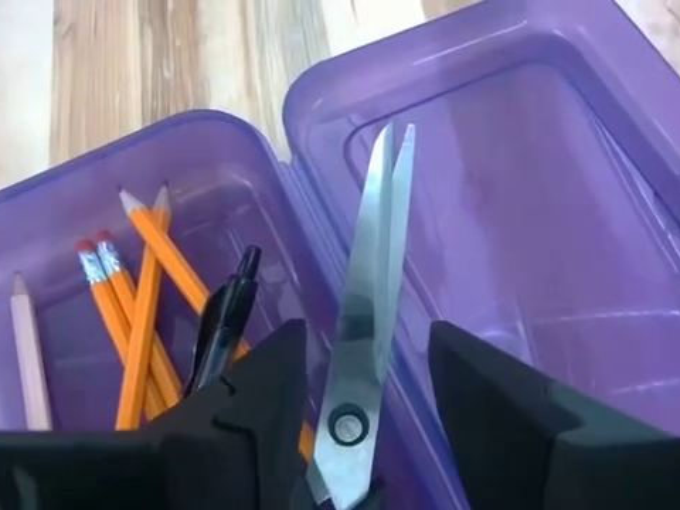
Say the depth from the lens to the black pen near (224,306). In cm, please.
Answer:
Around 14.9 centimeters
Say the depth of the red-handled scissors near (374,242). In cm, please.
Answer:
Around 12.3 centimeters
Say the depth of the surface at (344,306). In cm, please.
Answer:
Around 12.3 centimeters
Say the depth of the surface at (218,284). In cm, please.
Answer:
Around 17.5 centimeters
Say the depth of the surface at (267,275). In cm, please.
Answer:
Around 17.7 centimeters
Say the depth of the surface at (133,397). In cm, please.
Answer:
Around 15.0 centimeters
